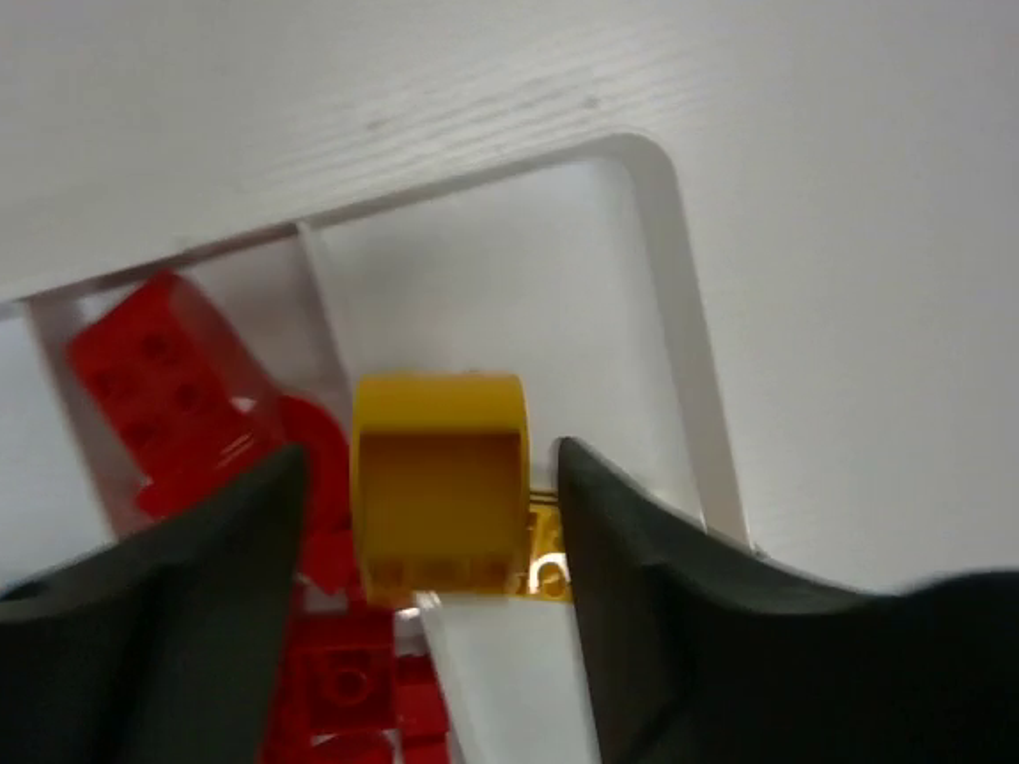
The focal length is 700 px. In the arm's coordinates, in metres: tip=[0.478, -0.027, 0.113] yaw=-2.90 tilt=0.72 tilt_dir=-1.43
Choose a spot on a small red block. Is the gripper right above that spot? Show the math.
Small red block: at (426, 754)
Where the gripper would land: (427, 437)
Offset right in the image ≈ -0.001 m
Offset up in the image ≈ -0.126 m
Image right, in the arm's axes = (cos(yaw), sin(yaw)) = (cos(-2.90), sin(-2.90)) = (-0.971, -0.239)
Image up, in the arm's axes = (-sin(yaw), cos(yaw)) = (0.239, -0.971)
Move = offset right × image right + offset up × image up = -0.001 × (-0.971, -0.239) + (-0.126) × (0.239, -0.971) = (-0.029, 0.123) m
Target = tip + move = (0.478, -0.027) + (-0.029, 0.123) = (0.449, 0.096) m
Length of the move = √((-0.029)² + 0.123²) = 0.126 m
Lined up (within 0.02 m)? 0.126 ≥ 0.02, so no
